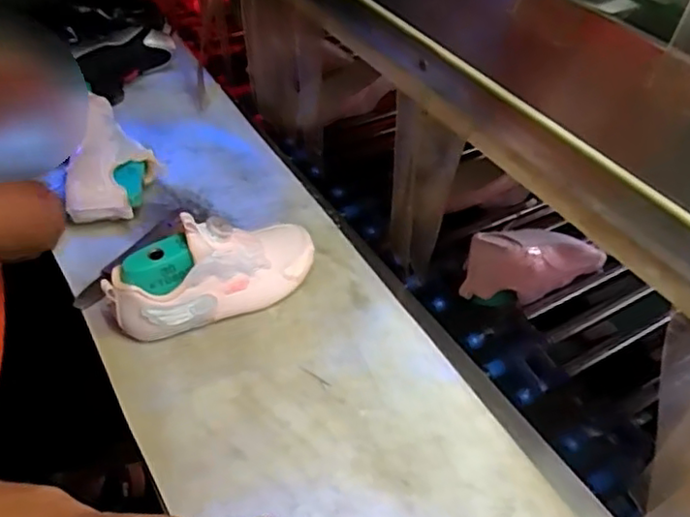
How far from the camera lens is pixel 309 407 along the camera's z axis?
0.54 meters

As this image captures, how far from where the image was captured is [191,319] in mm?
577

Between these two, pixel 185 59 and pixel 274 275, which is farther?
pixel 185 59

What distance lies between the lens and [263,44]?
0.93 metres

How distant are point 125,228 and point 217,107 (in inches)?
10.60

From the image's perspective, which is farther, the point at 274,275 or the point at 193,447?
the point at 274,275

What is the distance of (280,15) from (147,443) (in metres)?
0.61

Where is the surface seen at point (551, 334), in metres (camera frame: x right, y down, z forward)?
(0.220, 0.081, 0.675)

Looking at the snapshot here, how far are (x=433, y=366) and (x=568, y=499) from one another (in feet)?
0.51

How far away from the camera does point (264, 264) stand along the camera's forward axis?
60.9cm

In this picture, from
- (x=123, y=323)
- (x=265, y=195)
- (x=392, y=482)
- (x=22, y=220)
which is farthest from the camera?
(x=265, y=195)

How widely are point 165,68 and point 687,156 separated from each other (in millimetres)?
710

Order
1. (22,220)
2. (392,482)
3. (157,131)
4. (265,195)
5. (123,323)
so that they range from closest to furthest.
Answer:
(392,482), (123,323), (22,220), (265,195), (157,131)

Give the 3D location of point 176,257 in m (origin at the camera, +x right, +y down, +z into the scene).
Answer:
(-0.146, -0.001, 0.553)

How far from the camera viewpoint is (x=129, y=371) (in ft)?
1.82

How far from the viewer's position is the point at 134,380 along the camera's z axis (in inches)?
21.61

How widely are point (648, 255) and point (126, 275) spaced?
0.40 metres

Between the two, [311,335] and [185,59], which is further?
[185,59]

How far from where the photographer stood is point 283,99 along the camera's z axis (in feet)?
3.35

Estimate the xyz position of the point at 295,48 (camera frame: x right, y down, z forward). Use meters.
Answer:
(-0.073, -0.308, 0.935)

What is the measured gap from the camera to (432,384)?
56.6 centimetres

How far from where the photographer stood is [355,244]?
71.1 centimetres

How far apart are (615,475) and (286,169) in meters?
0.49
